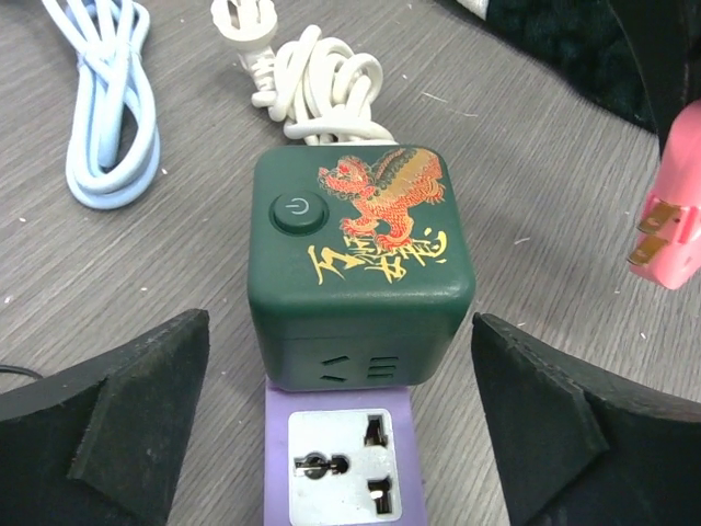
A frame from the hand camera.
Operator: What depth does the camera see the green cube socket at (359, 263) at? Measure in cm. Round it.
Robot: Roughly 11 cm.
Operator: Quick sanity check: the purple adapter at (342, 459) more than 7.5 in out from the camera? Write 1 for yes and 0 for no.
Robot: 0
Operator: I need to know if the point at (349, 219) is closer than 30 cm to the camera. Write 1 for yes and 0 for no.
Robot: 1
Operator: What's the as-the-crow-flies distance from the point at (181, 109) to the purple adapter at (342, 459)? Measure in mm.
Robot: Around 213 mm, point to point.
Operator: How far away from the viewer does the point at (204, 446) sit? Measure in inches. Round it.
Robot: The point at (204, 446) sits about 7 in away.
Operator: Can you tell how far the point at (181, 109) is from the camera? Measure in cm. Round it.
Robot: Maybe 27 cm.
